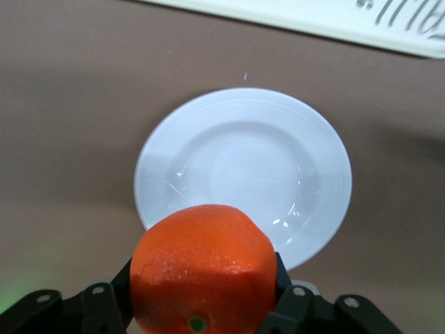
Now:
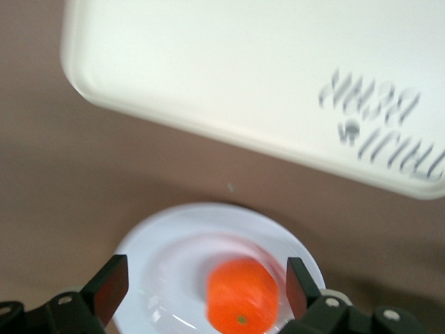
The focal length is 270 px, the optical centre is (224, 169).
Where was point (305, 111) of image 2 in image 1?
out of view
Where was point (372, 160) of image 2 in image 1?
[390, 23]
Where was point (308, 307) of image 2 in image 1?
on the gripper
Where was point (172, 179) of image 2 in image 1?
[182, 76]
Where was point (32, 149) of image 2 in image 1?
[21, 62]
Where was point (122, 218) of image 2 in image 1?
[134, 127]
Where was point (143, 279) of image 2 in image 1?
[167, 185]
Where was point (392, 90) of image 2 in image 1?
out of view
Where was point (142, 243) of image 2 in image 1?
[162, 145]
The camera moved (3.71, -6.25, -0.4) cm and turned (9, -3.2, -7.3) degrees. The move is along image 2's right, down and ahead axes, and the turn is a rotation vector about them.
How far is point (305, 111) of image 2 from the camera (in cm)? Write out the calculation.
Same point in image 1: out of view, so can't triangulate
Depth ≈ 24.6 cm
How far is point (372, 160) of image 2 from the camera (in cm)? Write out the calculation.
Same point in image 1: (390, 23)
Lens distortion: small
Without the rotation = (390, 23) rotated by (-9, 3.2, 7.3) degrees = (414, 91)
Parallax in y = 91 - 160 = -69 px
Pixels from centre = 91 - 169 = -78 px
Depth = (focal length · move down - pixels from centre · move ahead) / parallax = (270 · (-6.25) - (-78) · (-0.4)) / (-69) = (-1687.5 - 31.2) / (-69) = -1718.7 / (-69) = 24.9 cm
